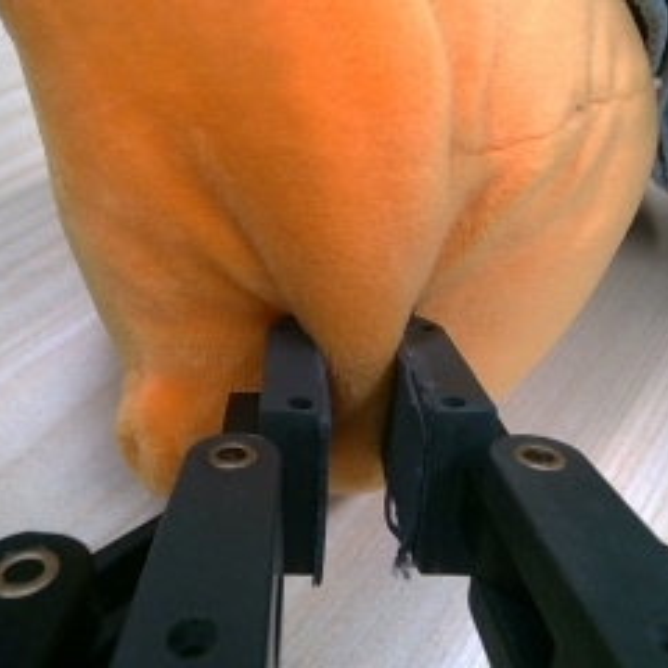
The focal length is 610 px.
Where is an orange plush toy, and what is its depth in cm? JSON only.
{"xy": [352, 162], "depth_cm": 8.8}
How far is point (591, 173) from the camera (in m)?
0.109
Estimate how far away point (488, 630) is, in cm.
7.0
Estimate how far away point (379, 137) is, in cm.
8.7
